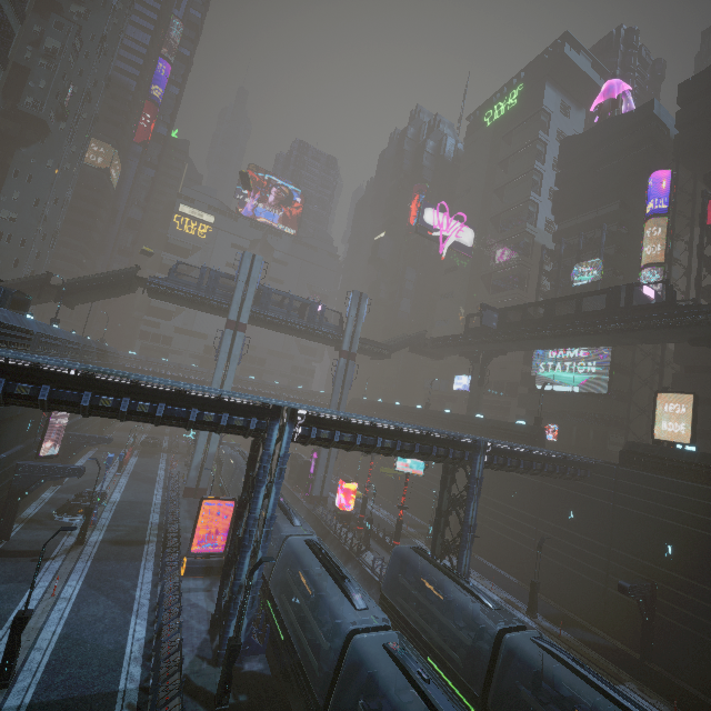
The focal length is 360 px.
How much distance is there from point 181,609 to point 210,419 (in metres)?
10.1

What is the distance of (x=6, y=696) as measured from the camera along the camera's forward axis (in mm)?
12969

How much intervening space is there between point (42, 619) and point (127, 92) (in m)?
101

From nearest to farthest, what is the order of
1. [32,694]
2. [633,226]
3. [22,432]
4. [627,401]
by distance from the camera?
[32,694], [22,432], [627,401], [633,226]

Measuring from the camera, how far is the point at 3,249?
47906 millimetres

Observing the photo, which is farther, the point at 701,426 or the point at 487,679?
the point at 701,426

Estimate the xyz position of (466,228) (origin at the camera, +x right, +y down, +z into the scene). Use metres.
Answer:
(22.13, -25.47, 71.19)

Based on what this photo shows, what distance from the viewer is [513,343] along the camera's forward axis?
41.6 meters

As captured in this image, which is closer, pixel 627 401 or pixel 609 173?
pixel 627 401

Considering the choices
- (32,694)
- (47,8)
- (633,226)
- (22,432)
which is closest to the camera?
(32,694)

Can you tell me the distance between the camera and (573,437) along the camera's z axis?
4150 centimetres

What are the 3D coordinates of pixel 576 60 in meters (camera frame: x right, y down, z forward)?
(39.89, -53.36, 64.31)

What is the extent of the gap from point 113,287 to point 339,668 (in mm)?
37943

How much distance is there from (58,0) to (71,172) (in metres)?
22.3

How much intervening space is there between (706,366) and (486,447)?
87.9 ft

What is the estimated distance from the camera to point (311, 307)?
44594 mm

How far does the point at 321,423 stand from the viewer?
18.5 m

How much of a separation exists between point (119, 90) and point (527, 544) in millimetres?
110970

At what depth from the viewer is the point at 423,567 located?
21.4 meters

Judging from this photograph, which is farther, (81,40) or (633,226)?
(81,40)

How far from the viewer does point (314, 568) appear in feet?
63.5

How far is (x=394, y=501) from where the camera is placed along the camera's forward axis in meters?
50.2

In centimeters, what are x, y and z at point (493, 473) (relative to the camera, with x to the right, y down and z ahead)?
(1453, 1243, 3734)
